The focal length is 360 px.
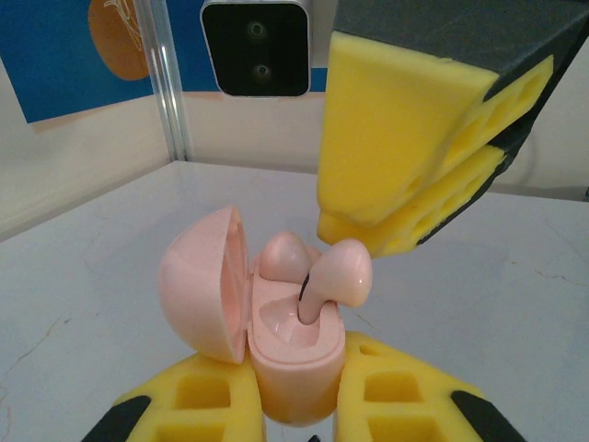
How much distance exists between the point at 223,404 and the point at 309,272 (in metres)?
0.03

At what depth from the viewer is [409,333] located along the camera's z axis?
0.941 ft

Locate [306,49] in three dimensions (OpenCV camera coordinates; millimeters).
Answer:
(4, -68, 144)

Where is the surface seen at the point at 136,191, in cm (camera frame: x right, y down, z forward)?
(-26.3, -4.5, 59.7)

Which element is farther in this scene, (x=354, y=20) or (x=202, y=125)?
(x=202, y=125)

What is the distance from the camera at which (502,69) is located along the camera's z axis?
0.07 metres

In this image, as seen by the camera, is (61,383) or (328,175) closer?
(328,175)

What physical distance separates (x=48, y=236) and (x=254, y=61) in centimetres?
45.7

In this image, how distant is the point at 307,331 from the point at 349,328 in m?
0.23

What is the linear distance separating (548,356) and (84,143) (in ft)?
2.18

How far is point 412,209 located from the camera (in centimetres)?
9.2

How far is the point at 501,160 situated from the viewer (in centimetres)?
11.4

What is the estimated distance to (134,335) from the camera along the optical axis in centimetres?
30.3

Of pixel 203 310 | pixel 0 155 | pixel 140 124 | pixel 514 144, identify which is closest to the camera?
pixel 203 310

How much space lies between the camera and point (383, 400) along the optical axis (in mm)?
70

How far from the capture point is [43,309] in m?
0.34

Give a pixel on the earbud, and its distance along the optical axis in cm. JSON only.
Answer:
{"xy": [336, 277], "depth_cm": 7.6}

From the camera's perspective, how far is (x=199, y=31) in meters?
0.66

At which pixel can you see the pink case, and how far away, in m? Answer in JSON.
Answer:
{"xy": [290, 342], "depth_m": 0.075}
